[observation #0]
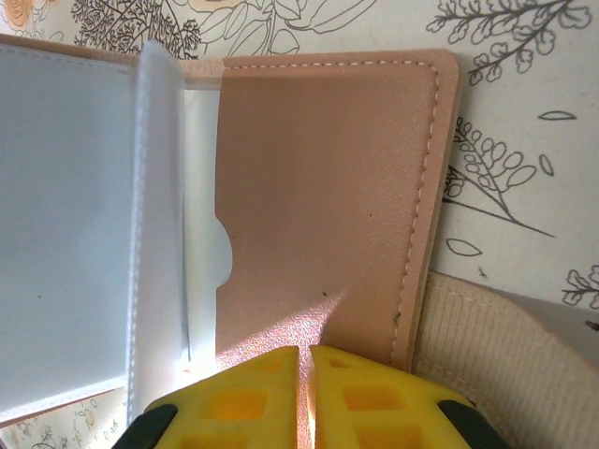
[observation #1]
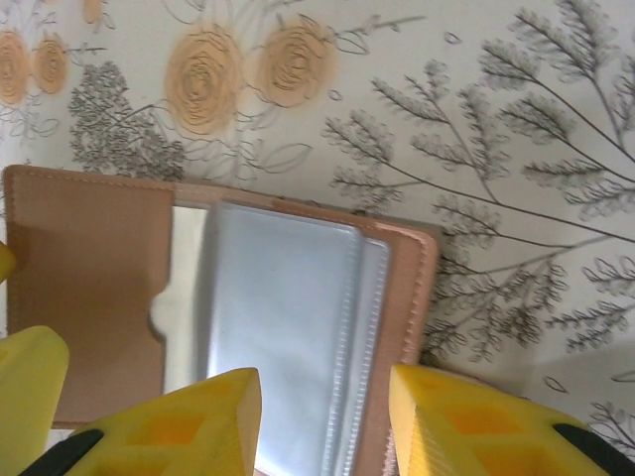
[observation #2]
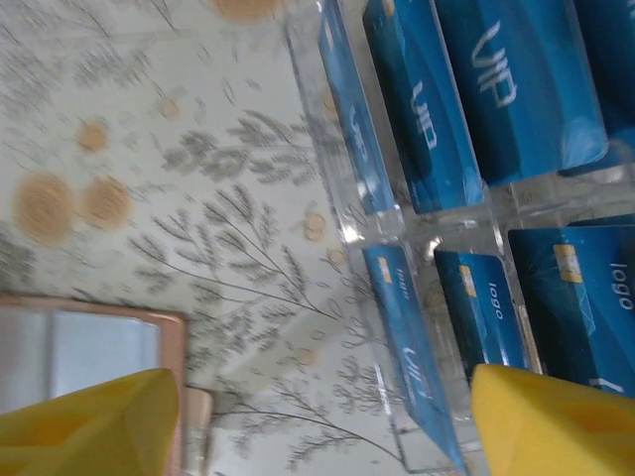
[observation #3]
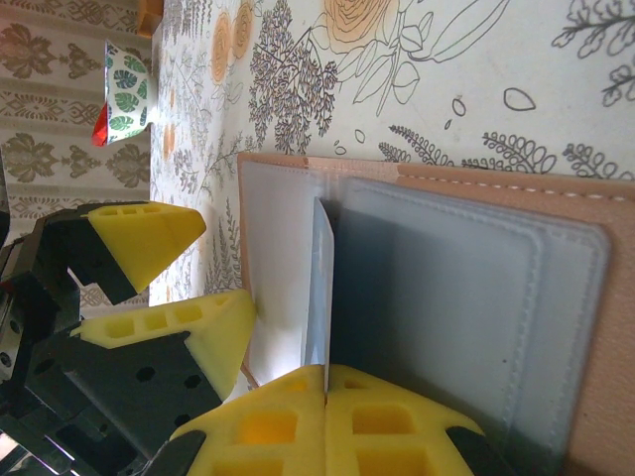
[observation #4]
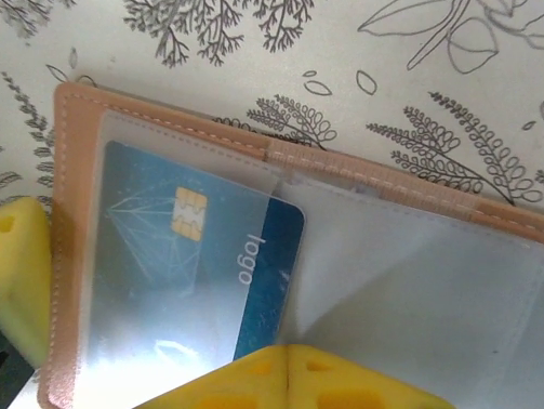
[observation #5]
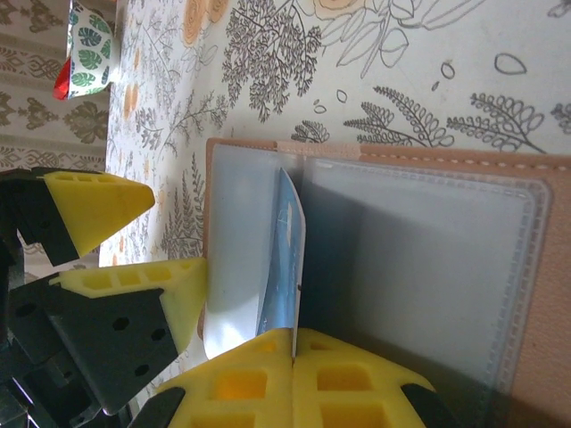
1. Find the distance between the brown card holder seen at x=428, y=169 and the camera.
About 8.1 centimeters
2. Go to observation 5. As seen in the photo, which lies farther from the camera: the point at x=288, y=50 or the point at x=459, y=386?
The point at x=288, y=50
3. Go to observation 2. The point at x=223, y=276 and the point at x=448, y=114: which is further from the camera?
The point at x=223, y=276
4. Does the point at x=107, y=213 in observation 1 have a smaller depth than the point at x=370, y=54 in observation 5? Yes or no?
No
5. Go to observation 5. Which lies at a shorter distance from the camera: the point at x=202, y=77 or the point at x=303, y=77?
The point at x=303, y=77
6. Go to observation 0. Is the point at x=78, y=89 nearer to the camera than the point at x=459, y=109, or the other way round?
The point at x=459, y=109
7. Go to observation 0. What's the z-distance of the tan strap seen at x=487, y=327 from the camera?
About 7.0 centimeters
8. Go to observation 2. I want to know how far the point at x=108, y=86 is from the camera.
About 21.1 centimeters
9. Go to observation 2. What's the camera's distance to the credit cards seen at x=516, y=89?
About 10.3 centimeters
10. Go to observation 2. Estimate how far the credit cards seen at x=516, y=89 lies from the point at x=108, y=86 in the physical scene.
About 20.5 centimeters
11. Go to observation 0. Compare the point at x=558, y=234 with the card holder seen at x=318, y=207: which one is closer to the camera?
The point at x=558, y=234
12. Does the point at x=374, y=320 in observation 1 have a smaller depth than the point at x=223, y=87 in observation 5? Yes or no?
Yes
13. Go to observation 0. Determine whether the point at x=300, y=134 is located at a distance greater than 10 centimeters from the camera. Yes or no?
No
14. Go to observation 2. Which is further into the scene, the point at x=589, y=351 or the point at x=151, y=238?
The point at x=151, y=238
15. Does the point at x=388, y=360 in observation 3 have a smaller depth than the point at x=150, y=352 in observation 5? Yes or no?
Yes
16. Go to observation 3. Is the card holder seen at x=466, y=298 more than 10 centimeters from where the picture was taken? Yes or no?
No
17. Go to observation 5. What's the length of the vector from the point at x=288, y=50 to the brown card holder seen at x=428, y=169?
About 7.9 centimeters
